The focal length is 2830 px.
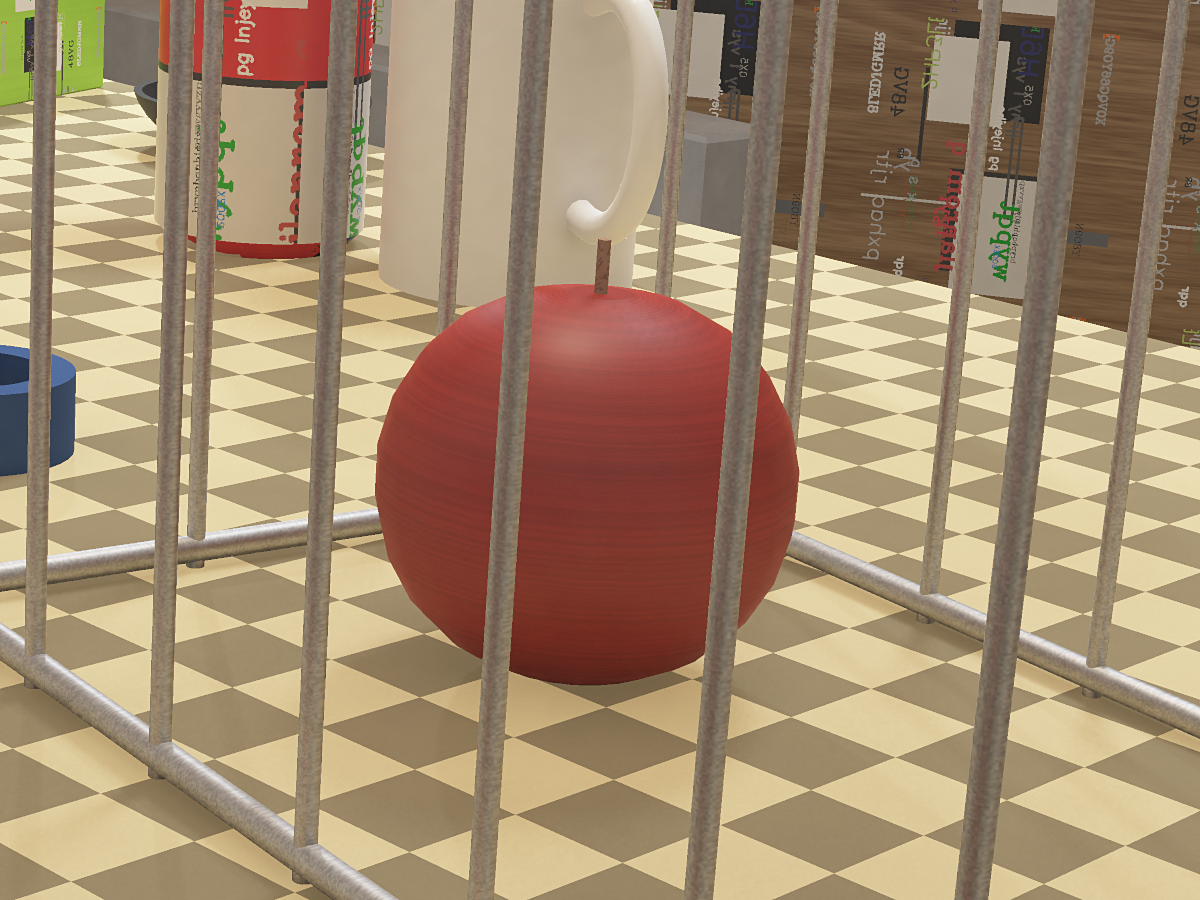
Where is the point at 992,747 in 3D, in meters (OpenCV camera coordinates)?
(0.044, 0.033, 0.315)

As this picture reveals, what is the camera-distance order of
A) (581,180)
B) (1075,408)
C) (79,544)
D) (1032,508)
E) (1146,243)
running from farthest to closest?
1. (581,180)
2. (1075,408)
3. (79,544)
4. (1146,243)
5. (1032,508)

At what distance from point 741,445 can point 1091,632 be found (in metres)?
0.219

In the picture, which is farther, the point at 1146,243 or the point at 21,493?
the point at 21,493

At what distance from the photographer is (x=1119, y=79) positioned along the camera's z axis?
3.075 meters

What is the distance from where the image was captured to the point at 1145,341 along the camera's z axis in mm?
529

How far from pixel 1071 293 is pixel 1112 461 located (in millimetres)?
2649

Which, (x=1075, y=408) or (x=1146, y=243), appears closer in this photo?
(x=1146, y=243)

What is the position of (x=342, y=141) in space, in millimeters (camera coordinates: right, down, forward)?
(-37, -45, 410)

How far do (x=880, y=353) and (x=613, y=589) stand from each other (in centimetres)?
32.3

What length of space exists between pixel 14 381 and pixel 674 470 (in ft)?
0.743

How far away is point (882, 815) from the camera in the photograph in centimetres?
48.5

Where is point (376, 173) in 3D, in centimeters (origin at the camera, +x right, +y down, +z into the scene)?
(-8.1, -10.0, 101.9)

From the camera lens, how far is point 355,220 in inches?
34.77

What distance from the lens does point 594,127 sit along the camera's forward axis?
32.35 inches

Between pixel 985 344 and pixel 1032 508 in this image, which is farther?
pixel 985 344

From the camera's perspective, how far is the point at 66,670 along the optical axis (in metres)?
0.505

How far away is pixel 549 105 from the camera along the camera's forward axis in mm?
813

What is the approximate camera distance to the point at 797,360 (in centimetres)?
60.7

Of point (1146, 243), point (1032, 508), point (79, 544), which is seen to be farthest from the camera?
point (79, 544)

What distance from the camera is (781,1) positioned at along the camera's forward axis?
330mm

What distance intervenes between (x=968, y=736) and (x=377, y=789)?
115 mm

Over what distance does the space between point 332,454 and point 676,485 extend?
93 millimetres
